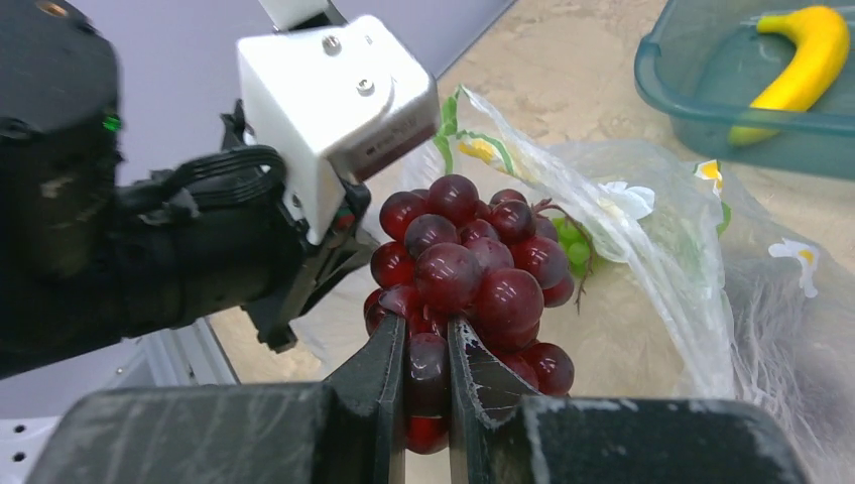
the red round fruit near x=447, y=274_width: 1.9 centimeters
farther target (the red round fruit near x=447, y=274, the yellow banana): The yellow banana
